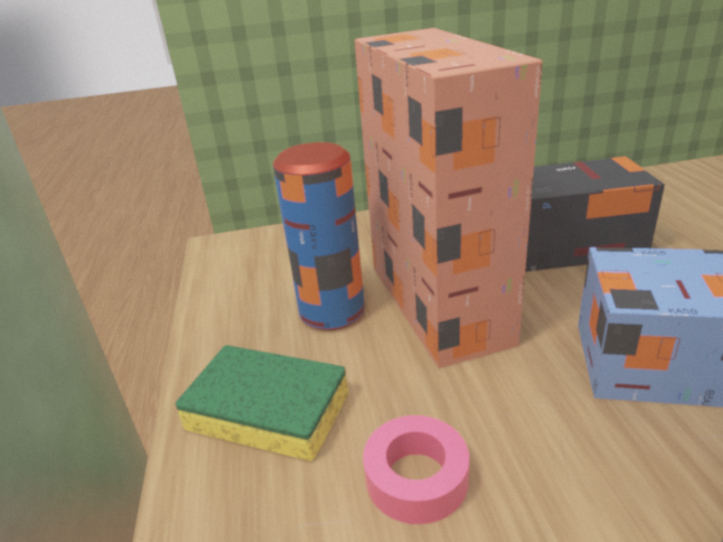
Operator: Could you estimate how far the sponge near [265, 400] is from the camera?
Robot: 0.333 m
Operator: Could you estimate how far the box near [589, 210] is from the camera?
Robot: 0.447 m
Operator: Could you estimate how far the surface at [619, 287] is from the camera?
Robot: 0.329 m
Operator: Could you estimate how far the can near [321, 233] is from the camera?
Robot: 0.378 m
